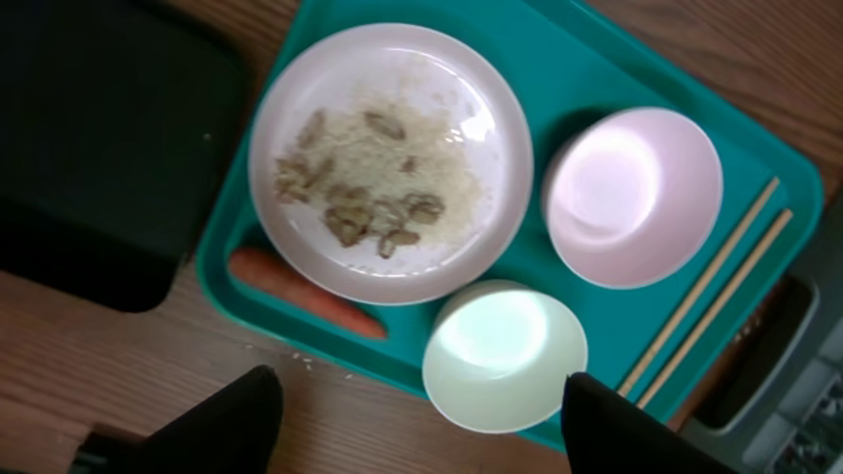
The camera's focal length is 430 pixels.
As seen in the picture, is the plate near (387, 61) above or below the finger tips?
Above
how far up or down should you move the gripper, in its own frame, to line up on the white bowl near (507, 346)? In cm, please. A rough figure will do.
16 centimeters down
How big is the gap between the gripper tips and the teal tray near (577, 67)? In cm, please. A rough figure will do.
27 centimeters
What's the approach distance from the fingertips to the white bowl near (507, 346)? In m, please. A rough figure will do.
0.20 meters
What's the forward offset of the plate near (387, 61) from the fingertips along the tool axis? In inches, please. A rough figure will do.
9 inches
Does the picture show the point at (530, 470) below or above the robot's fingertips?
Below
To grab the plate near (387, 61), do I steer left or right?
Left
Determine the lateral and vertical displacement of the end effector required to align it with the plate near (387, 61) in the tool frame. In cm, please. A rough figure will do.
2 centimeters to the left, 5 centimeters up
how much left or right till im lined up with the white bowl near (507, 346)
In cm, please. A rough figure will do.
7 centimeters to the right
